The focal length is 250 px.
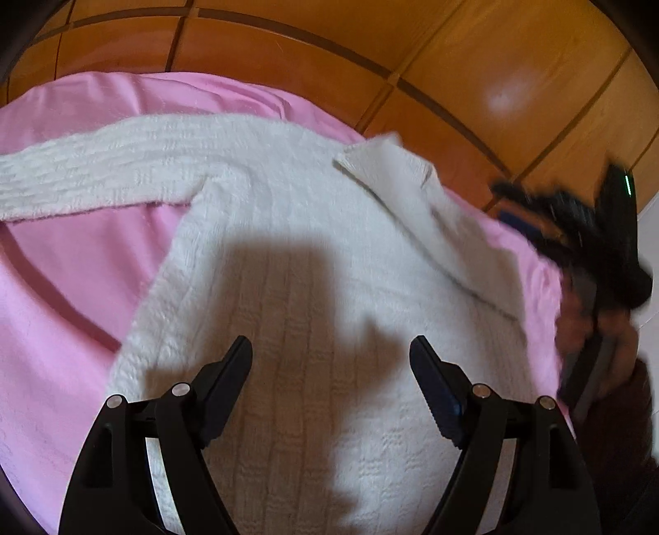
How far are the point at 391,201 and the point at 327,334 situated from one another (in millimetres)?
168

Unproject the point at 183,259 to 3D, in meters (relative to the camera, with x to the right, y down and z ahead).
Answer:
(-0.094, -0.011, 0.146)

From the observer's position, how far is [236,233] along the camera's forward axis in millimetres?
170

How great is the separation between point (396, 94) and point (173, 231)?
405 millimetres

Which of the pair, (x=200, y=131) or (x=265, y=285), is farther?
(x=200, y=131)

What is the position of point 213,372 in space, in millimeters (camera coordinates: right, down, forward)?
(-41, 35, 80)

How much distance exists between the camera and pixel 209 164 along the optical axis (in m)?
0.181

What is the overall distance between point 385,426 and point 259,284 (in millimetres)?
124

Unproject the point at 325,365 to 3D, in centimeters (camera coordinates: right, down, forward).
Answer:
(-0.1, 5.6, 14.9)

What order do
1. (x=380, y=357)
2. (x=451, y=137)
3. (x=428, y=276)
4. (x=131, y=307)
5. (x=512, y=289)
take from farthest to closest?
1. (x=451, y=137)
2. (x=512, y=289)
3. (x=428, y=276)
4. (x=380, y=357)
5. (x=131, y=307)

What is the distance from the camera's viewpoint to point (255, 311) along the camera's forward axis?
151mm

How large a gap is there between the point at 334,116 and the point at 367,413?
439 millimetres

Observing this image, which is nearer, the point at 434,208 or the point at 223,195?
the point at 223,195

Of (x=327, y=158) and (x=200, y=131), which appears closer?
(x=200, y=131)

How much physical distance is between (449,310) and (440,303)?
0.58 inches

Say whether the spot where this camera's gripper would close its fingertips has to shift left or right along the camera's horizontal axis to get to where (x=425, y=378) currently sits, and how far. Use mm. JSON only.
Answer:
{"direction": "right", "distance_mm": 41}

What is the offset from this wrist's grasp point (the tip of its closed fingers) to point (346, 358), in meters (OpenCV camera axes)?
(0.013, 0.020, 0.028)

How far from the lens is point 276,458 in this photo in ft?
0.343

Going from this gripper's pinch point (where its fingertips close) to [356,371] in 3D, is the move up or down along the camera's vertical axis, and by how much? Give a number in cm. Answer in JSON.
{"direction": "down", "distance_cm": 2.8}

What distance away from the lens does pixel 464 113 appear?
0.349 metres

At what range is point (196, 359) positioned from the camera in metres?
0.117

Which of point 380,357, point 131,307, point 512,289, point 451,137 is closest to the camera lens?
point 131,307

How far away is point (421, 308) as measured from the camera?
0.724 ft

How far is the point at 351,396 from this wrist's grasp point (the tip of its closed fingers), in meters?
0.045

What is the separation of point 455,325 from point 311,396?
0.173 meters

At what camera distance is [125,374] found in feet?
0.301

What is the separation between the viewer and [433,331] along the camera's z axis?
21.3 centimetres
